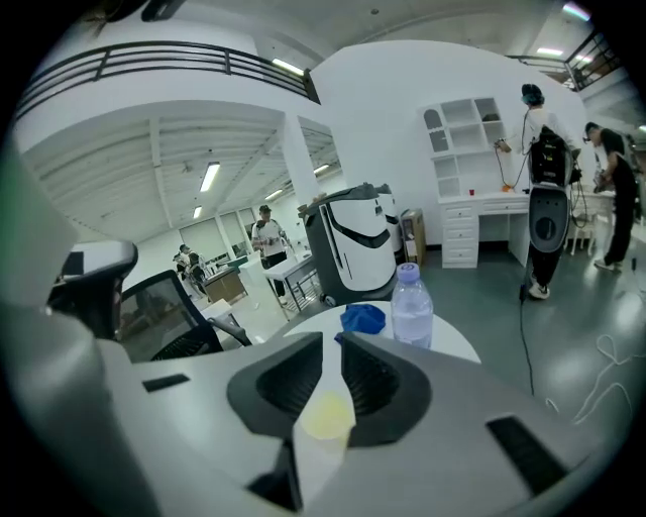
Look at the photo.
Checking: how far is the bottle at pixel x=411, y=308 from my camera right now (m)? Reply in plain English.
That's 0.19 m.
Distance of the spot at pixel x=393, y=285 from the lens (m)? Reply in plain English.
Depth: 1.24 m.
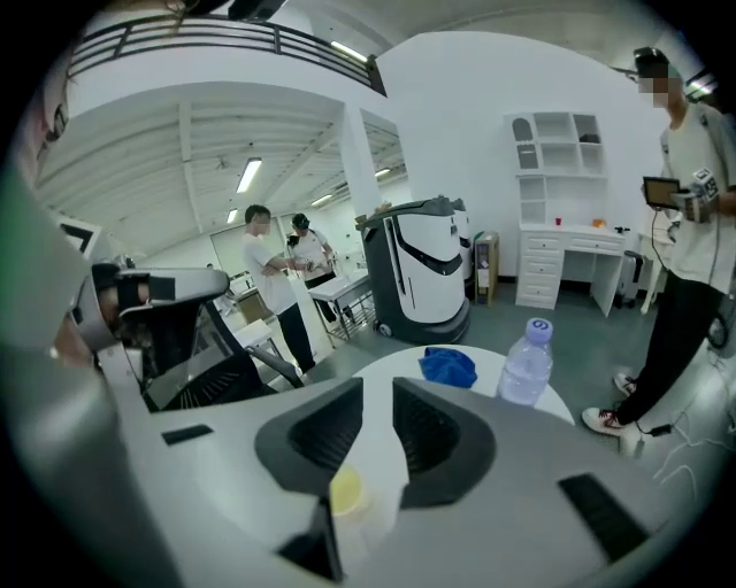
Checking: how far is the spot at pixel x=515, y=203 from my camera right now (m)? Reply in plain English.
That's 1.42 m.
Distance of the spot at pixel x=225, y=350 from the lens (m)? Reply in plain English.
Depth: 0.56 m.
